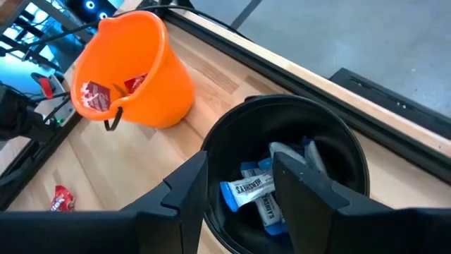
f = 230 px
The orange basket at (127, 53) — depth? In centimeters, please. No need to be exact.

39 centimeters.

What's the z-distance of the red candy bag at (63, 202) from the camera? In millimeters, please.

425 millimeters.

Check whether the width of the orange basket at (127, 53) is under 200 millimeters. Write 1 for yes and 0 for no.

1

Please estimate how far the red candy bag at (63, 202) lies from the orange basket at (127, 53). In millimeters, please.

302 millimeters.

